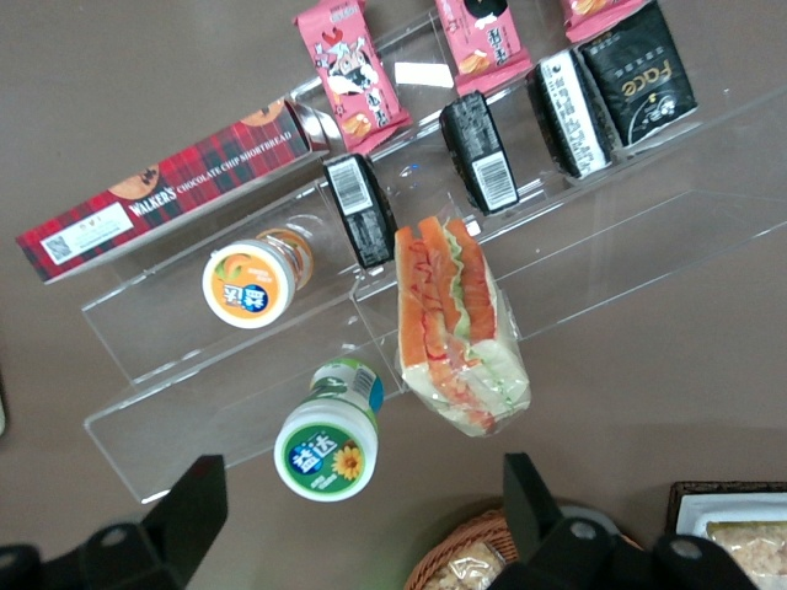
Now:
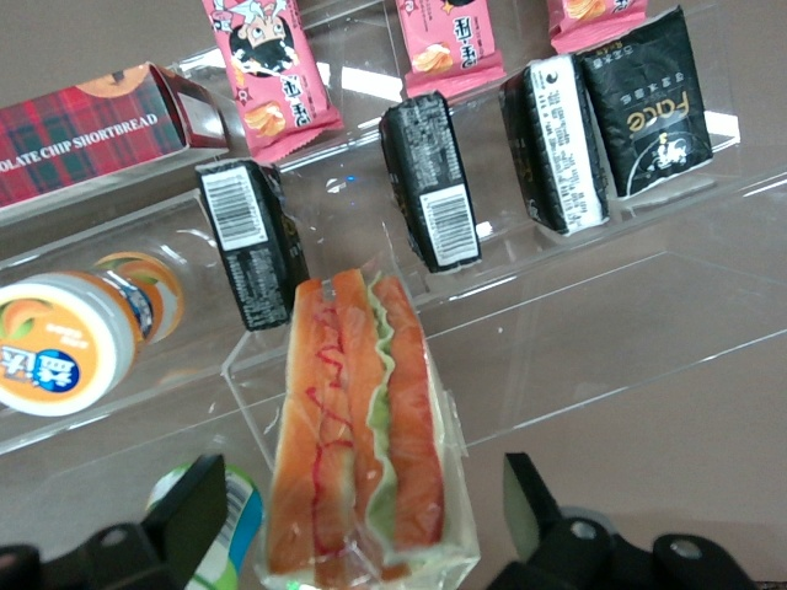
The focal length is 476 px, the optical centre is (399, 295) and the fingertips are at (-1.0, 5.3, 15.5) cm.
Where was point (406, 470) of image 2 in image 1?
[474, 313]
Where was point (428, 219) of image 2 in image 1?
[479, 178]
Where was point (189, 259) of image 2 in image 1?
[313, 232]
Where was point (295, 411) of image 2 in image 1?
[407, 296]
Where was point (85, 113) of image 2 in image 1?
[246, 138]
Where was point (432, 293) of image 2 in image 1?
[486, 230]
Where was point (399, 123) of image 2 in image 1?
[452, 115]
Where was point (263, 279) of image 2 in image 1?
[372, 232]
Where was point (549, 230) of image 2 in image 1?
[570, 177]
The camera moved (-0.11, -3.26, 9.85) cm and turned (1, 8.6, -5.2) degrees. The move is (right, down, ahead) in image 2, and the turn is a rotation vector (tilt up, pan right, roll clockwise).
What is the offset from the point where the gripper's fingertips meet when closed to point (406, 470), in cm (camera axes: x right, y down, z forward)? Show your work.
Same point in image 1: (474, 313)
Lens distortion: small
With the camera's turn undone = (474, 313) rotated by (-1, -8.6, 5.2) degrees = (400, 324)
Disparity in y = 324 - 470 = -146 px
Pixels from centre = 324 - 295 = 29 px
Depth = (focal length * move down - pixels from centre * move ahead) / disparity = (476 * (-3.26) - 29 * 9.85) / (-146) = (-1551.76 - 285.65) / (-146) = -1837.41 / (-146) = 12.6 cm
Right of the camera = (x - centre x) * depth / focal length = (406 - 399) * 12.6 / 476 = 0.2 cm
Down from the camera = (y - centre y) * depth / focal length = (470 - 295) * 12.6 / 476 = 4.6 cm
Offset = (right, down, depth) - fingertips = (0.2, 4.6, 12.6) - (-1.0, 5.3, 15.5) = (1.2, -0.7, -2.9) cm
Between the fingers? maybe
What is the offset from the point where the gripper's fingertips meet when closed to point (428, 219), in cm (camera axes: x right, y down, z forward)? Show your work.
Same point in image 1: (479, 178)
Lens distortion: small
With the camera's turn undone = (479, 178) rotated by (-1, -8.6, 5.2) degrees = (416, 193)
Disparity in y = 193 - 219 = -26 px
Pixels from centre = 193 - 295 = -102 px
Depth = (focal length * move down - pixels from centre * move ahead) / disparity = (476 * (-3.26) - (-102) * 9.85) / (-26) = (-1551.76 - (-1004.7)) / (-26) = -547.06 / (-26) = 21.0 cm
Right of the camera = (x - centre x) * depth / focal length = (428 - 399) * 21.0 / 476 = 1.3 cm
Down from the camera = (y - centre y) * depth / focal length = (219 - 295) * 21.0 / 476 = -3.4 cm
Offset = (right, down, depth) - fingertips = (1.3, -3.4, 21.0) - (-1.0, 5.3, 15.5) = (2.3, -8.7, 5.5) cm
Between the fingers? no
